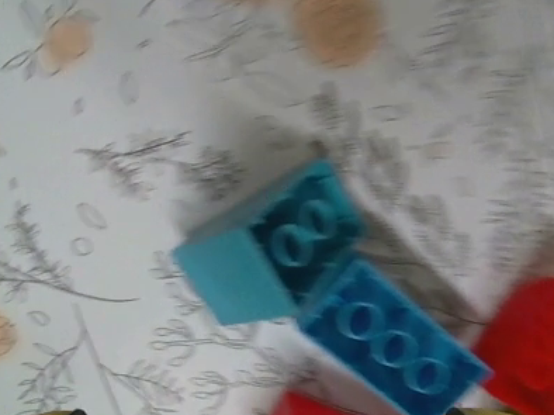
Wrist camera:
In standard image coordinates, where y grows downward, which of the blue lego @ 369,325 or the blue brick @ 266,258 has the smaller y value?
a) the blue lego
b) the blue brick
b
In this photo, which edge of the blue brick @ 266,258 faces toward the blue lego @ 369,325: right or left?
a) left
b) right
b
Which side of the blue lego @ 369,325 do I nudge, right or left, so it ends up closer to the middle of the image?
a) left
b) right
b
